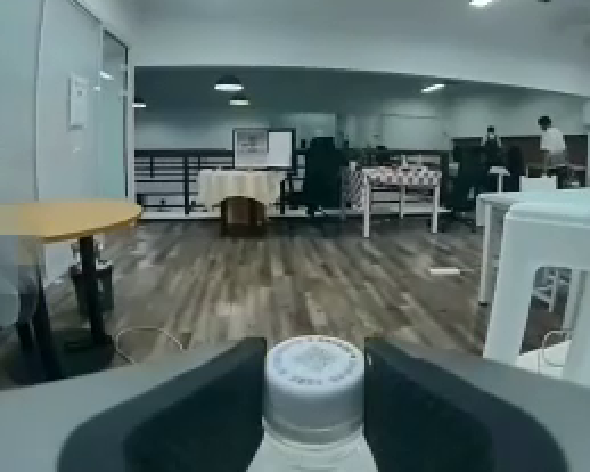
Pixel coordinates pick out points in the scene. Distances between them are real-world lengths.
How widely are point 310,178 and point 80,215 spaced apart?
10.049 ft

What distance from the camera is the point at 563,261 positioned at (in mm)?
174

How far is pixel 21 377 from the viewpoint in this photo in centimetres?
146.8

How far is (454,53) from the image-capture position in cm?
431.4

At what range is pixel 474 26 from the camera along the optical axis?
4191 millimetres

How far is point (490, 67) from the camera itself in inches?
172.48

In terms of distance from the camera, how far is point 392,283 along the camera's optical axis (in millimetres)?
2694

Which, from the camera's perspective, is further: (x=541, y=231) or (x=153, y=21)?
(x=153, y=21)

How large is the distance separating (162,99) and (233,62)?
138.8 centimetres

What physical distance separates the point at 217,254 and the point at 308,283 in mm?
1110

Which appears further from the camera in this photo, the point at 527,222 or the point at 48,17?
the point at 48,17

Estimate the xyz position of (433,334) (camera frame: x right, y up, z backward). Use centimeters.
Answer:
(80.1, -59.3, -194.7)

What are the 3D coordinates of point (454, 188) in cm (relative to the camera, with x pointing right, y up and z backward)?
(198.8, 55.2, -401.7)

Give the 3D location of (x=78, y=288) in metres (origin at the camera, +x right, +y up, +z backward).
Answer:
(-1.344, -0.364, -2.009)

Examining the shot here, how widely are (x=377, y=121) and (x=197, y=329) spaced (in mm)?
4060

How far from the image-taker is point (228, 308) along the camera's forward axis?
2317 mm

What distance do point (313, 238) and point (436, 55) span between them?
10.557ft

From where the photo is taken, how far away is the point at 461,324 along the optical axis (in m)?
2.018

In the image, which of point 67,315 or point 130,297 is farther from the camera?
point 130,297

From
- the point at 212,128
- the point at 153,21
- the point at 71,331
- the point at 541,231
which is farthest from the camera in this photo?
the point at 212,128

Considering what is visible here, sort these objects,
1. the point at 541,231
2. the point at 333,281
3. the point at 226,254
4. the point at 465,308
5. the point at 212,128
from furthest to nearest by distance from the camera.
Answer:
the point at 212,128 → the point at 226,254 → the point at 333,281 → the point at 465,308 → the point at 541,231

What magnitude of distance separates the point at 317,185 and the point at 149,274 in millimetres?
2276

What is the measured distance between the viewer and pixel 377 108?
4.830 metres
